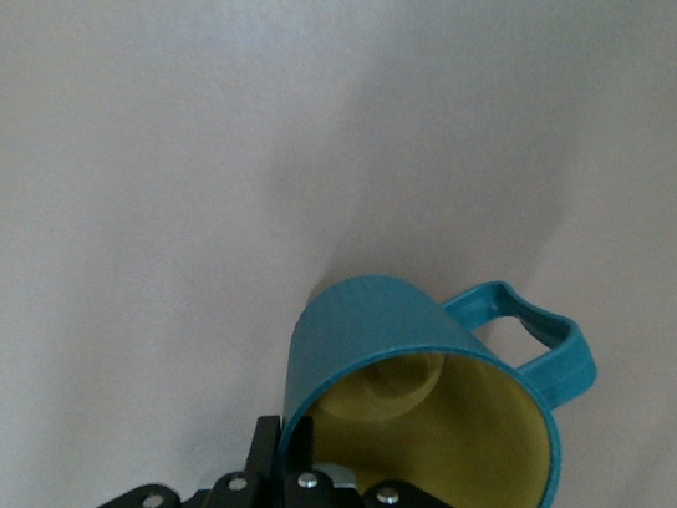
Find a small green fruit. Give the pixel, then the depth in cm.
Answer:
I don't see the small green fruit anywhere in the frame.
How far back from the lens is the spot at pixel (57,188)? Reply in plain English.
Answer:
The distance from the camera to the spot at pixel (57,188) comes out to 21.2 centimetres.
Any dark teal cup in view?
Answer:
Yes.
